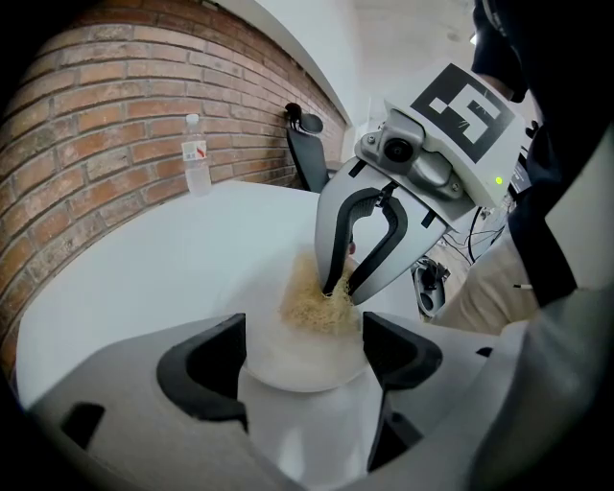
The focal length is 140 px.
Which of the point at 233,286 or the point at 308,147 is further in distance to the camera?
the point at 308,147

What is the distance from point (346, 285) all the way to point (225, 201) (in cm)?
34.4

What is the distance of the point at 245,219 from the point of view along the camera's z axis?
26.3 centimetres

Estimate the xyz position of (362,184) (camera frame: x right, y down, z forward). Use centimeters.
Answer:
(4.8, -5.1, 11.5)

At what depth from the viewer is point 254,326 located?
0.11 m

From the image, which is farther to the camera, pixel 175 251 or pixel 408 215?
pixel 175 251

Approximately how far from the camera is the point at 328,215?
0.403ft

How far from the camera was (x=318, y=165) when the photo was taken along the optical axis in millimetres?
826

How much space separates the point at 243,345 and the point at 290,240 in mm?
161

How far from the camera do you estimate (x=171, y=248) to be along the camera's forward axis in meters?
0.17

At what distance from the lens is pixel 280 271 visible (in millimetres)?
165

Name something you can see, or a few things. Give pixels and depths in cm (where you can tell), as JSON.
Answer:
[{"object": "brick wall", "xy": [115, 115]}, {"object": "dark chair", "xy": [308, 144], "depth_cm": 75.0}, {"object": "water bottle", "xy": [195, 162]}, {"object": "scrubber", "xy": [310, 310], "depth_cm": 12.1}]

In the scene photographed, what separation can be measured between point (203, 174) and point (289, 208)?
27.4 centimetres

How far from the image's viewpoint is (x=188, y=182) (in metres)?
0.32

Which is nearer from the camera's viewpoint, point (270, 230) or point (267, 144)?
point (270, 230)

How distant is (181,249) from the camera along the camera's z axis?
0.18m

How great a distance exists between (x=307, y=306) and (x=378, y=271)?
68 mm

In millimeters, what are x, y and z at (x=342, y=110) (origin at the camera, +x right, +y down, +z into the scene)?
(433, -1583, 1329)
